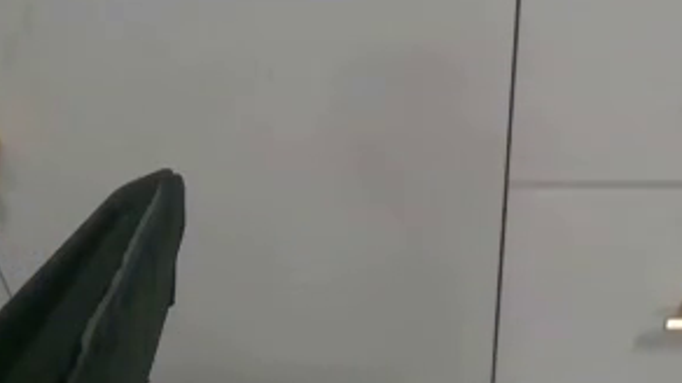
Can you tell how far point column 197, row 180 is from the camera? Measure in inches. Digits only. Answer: 20.0
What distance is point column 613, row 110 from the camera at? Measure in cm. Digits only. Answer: 44.8
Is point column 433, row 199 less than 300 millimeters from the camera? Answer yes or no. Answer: no
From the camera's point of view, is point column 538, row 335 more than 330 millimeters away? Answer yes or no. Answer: yes
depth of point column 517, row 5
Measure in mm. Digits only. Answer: 418
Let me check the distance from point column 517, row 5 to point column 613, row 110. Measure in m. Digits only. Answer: 0.091
